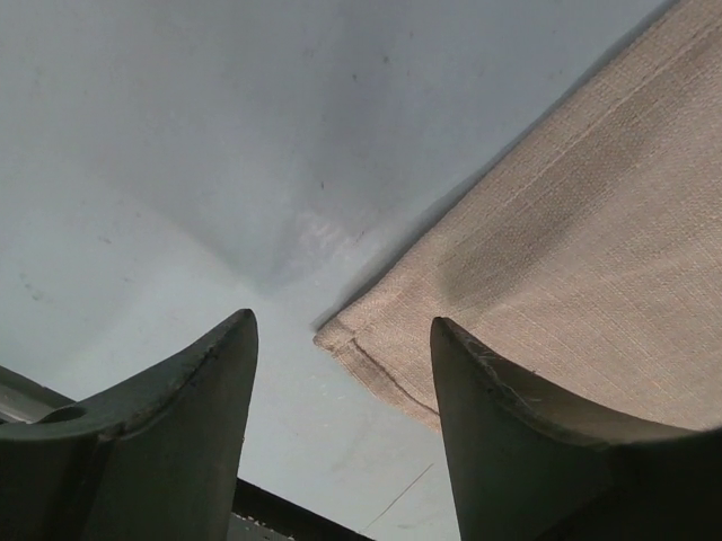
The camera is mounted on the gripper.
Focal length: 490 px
Behind the point at [641, 33], at a greater camera distance, sits the point at [593, 360], by 6.5 cm.
Seen from the camera, the point at [546, 280] lies at a depth of 15.6 cm.
The picture puts the point at [660, 102] at a depth of 12.2 cm.
